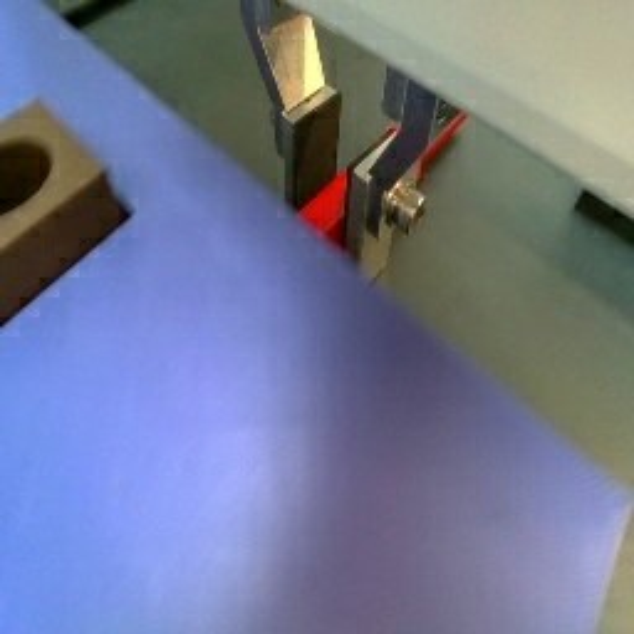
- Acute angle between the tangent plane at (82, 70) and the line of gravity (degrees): 90
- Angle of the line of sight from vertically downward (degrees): 35
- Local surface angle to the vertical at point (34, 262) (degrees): 2
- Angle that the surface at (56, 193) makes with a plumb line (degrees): 89
